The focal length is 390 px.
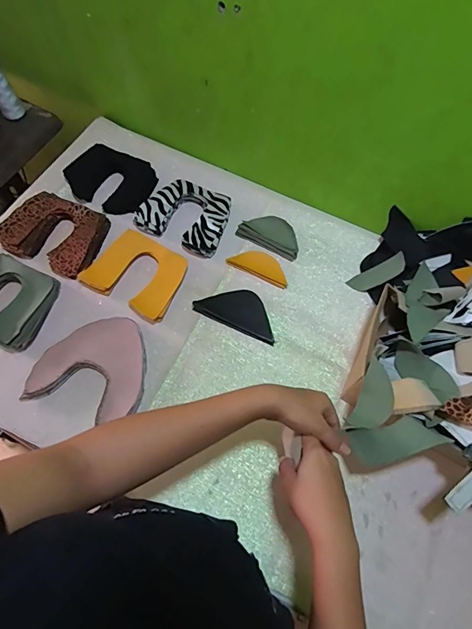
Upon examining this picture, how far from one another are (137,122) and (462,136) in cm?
63.4

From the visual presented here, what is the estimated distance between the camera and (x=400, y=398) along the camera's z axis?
0.497m

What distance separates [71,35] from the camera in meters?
0.746

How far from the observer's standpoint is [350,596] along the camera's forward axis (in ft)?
1.136

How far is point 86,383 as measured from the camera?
602mm

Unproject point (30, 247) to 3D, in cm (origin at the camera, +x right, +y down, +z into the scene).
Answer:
(-36.4, -12.0, 69.2)

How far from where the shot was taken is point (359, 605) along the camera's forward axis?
345 mm

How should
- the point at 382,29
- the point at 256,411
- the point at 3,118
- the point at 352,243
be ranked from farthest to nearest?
the point at 3,118 > the point at 352,243 > the point at 382,29 > the point at 256,411

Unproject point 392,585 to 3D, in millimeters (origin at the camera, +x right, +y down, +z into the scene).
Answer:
(202, 349, 503)

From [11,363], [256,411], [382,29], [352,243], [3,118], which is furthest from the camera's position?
[3,118]

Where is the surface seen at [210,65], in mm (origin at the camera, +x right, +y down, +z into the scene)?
(-41, -402, 630)

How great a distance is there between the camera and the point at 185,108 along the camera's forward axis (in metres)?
0.743

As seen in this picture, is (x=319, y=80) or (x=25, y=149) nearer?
(x=319, y=80)

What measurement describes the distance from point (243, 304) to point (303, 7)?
0.416m

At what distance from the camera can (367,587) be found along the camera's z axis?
503 millimetres

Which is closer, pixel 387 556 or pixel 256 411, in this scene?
pixel 256 411

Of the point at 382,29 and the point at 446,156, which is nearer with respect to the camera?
the point at 382,29

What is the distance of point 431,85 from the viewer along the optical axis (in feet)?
1.629

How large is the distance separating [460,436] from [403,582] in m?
0.206

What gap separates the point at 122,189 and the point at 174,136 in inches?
6.88

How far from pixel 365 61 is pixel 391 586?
2.245 ft

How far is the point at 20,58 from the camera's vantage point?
849mm

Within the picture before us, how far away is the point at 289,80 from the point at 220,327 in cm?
39.3
